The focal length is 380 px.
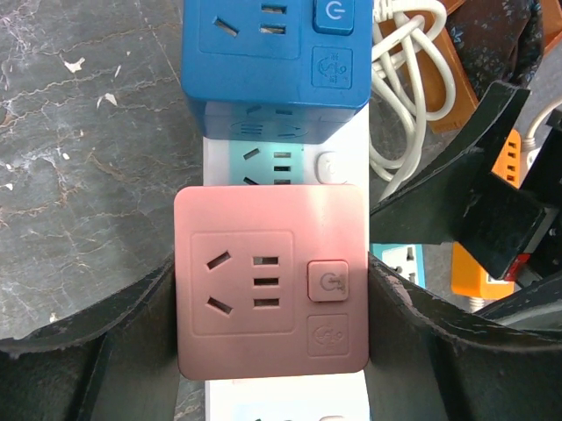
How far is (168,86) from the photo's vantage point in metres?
0.24

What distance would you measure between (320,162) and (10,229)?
166 mm

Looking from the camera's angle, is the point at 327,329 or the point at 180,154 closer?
the point at 327,329

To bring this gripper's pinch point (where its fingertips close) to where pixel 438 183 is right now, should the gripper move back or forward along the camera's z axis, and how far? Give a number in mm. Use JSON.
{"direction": "forward", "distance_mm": 66}

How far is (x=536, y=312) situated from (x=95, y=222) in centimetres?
21.6

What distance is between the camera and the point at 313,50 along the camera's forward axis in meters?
0.11

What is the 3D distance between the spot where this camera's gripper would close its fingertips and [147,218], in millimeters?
113

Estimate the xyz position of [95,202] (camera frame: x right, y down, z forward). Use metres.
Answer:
(-0.106, -0.005, 0.216)

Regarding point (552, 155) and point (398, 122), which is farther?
point (398, 122)

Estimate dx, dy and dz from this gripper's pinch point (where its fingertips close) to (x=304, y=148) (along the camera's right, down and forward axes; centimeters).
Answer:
(1.3, -4.6, 1.6)

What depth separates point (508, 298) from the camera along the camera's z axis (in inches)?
5.75

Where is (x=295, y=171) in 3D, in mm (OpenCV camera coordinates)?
(6, -17, 165)

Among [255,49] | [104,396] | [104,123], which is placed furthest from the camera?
[104,123]

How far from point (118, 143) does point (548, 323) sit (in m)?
0.23

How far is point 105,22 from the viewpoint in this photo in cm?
22.0

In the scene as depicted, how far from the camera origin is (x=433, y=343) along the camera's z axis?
0.07 meters

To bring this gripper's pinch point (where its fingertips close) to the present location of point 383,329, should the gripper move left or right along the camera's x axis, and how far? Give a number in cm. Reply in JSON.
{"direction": "right", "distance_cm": 3.2}

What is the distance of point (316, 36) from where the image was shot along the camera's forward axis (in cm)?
11.2

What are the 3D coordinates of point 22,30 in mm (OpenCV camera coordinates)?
(-138, -97, 200)

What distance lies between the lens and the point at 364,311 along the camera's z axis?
0.12 metres

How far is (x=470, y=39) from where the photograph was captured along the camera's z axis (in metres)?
0.28

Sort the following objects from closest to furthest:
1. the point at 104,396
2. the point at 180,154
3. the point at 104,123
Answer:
the point at 104,396 < the point at 104,123 < the point at 180,154

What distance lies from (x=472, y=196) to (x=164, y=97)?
0.646 feet

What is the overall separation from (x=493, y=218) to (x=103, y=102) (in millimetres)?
235

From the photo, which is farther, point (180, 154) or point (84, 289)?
point (180, 154)

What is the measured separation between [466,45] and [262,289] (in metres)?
0.27

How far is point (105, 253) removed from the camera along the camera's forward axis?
21.8cm
